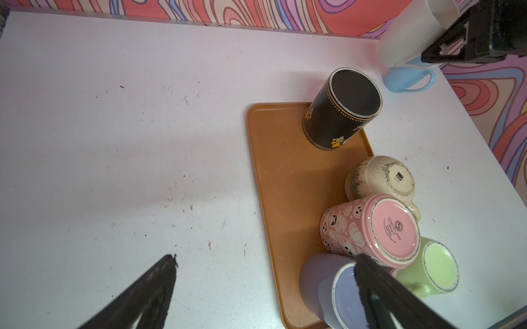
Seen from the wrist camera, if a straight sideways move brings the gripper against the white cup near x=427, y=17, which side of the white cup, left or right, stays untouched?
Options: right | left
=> right
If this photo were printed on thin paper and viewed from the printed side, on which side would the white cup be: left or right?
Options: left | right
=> right
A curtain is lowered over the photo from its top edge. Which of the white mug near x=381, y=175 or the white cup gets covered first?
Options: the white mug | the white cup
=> the white cup
